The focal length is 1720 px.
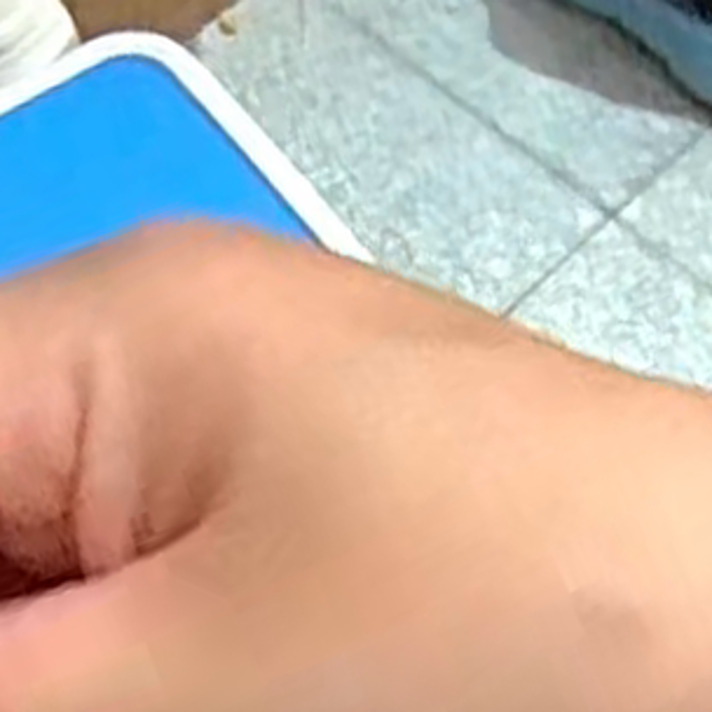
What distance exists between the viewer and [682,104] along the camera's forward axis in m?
0.916

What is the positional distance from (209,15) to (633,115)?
234mm

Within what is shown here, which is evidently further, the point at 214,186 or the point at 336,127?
the point at 336,127

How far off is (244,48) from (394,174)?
0.115 meters

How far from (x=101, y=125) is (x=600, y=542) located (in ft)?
0.768

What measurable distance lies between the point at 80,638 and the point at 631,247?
28.90 inches

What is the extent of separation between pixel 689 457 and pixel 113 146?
0.224 metres

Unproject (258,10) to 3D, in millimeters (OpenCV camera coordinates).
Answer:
(-53, -191, 956)

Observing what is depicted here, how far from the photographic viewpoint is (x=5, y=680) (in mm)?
162

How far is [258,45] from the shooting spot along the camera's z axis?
941 mm

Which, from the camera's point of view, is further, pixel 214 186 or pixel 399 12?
pixel 399 12

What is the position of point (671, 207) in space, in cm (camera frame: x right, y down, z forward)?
(16.5, -7.8, 88.8)

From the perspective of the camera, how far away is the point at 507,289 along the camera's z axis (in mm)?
857

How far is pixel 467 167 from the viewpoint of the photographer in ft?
2.946

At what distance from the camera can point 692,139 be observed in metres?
0.906

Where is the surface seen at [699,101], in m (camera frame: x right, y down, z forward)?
(0.184, -0.137, 0.906)

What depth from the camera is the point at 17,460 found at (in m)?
0.165

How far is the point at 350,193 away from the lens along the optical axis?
0.889 m

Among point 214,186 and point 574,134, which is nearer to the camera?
point 214,186

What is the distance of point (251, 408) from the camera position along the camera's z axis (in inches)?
6.25
